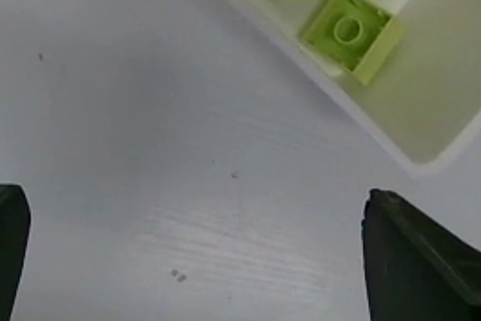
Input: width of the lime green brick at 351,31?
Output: For the lime green brick at 351,31, the width is 3.7 centimeters.
